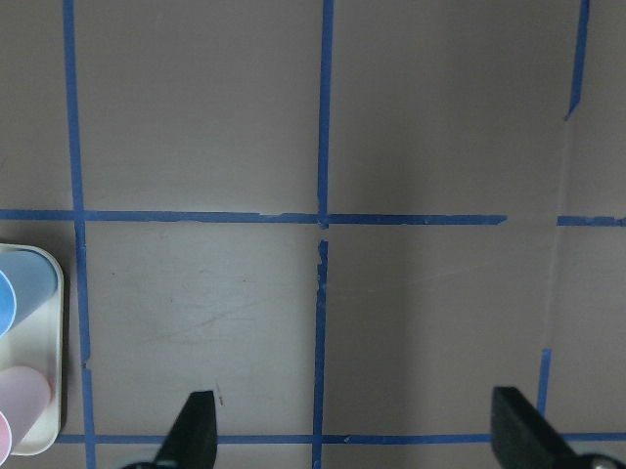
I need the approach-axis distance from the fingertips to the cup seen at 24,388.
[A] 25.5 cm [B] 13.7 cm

[A]

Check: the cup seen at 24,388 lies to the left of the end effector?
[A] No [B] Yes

[B]

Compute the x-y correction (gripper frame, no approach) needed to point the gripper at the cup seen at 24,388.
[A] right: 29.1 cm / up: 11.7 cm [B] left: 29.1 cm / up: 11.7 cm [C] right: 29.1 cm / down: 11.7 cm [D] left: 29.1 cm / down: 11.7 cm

[D]

